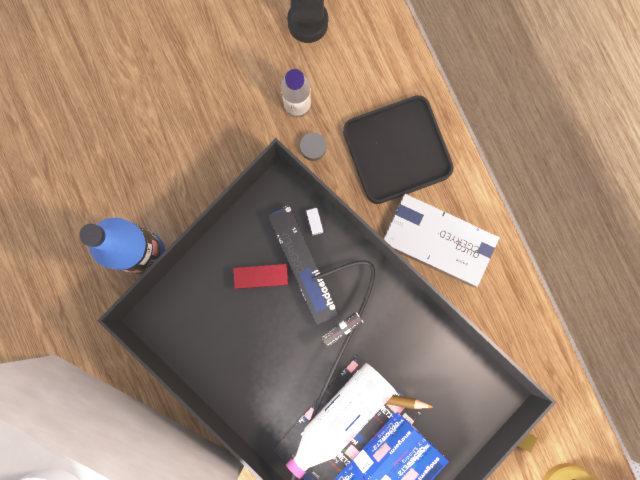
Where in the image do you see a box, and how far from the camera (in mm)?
(302,265), 1255 mm

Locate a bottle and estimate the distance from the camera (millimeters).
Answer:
[122,245], 1076 millimeters

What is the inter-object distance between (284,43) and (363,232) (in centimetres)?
36.9

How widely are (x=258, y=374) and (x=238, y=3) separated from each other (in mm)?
654

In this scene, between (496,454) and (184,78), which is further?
(184,78)

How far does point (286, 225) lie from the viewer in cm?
126.2

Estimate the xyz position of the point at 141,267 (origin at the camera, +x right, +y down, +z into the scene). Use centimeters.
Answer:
(-28.3, 4.4, 119.3)

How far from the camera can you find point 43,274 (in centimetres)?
129.3

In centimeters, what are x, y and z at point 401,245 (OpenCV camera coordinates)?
(13.7, 0.9, 126.2)

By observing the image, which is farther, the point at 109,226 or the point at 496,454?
the point at 496,454

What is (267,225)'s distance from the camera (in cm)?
129.8

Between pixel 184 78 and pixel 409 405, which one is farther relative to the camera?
pixel 184 78

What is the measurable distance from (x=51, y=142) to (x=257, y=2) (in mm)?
439

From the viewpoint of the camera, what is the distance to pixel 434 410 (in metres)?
1.268

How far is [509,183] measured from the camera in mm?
2067

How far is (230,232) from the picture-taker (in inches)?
51.06

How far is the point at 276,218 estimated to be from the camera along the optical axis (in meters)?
1.263

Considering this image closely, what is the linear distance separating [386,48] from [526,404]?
2.159 ft

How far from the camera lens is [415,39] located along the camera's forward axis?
4.374 feet
